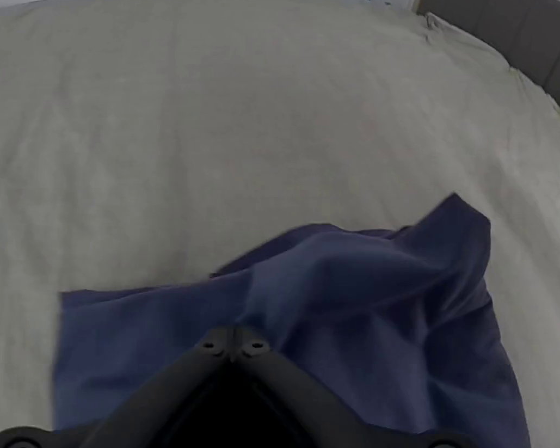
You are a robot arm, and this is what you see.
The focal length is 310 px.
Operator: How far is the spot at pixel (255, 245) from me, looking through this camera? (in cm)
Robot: 19.3
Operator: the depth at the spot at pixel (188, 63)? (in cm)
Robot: 32.3
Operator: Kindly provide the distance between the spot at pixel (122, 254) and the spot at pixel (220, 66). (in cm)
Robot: 26.4
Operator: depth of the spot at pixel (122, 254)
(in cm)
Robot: 16.6
